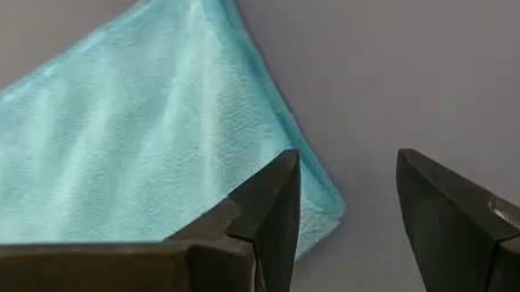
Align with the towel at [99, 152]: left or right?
left
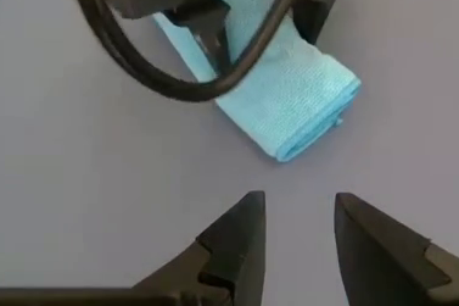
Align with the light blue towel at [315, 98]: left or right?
right
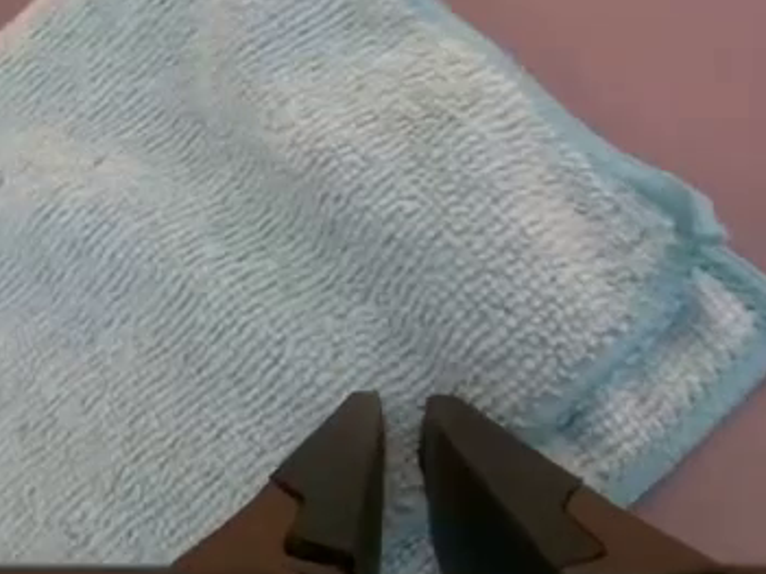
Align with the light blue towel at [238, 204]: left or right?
left
